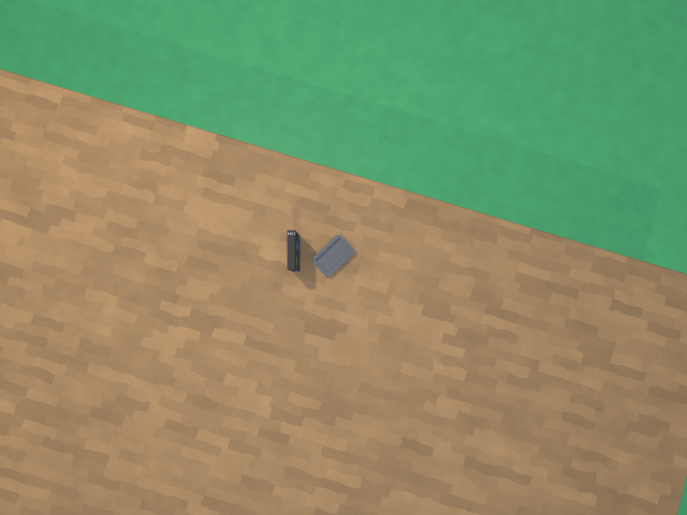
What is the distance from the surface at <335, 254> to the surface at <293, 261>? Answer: 12 cm
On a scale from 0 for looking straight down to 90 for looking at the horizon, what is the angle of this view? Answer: 3°
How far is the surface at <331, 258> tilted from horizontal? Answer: 1°
